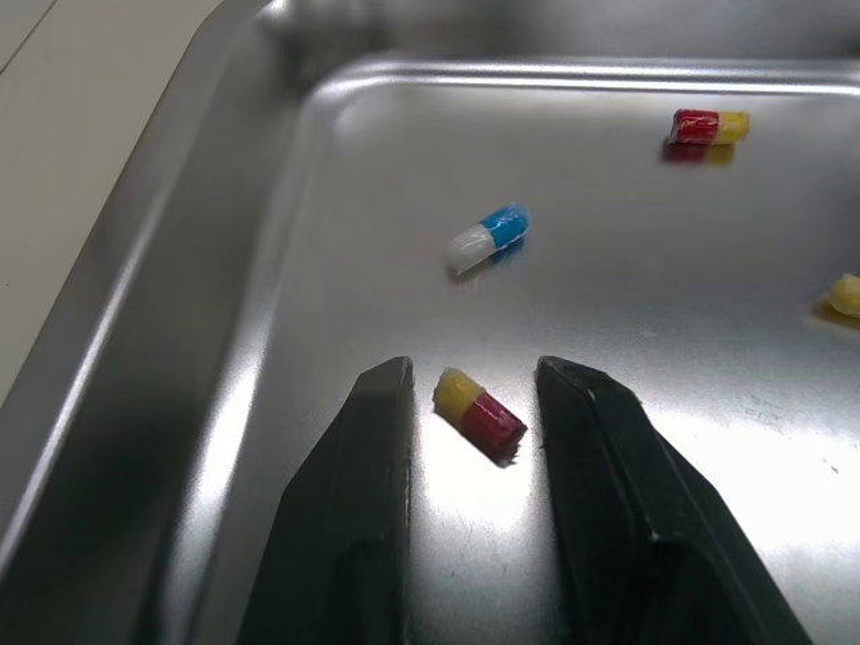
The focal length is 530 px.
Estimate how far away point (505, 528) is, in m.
0.09
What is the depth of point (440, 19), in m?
0.14
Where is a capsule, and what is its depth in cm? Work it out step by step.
Position in the image: (464, 403)
Opposite edges: (438, 382), (516, 449)
Size in pixels = sqrt((516 - 438)^2 + (449 - 382)^2) = 103 px
Actual size: about 1.9 cm
Distance from the camera = focal length * actual size / size in pixels = 530 * 1.9 / 103 = 9.8 cm
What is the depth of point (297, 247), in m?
0.12
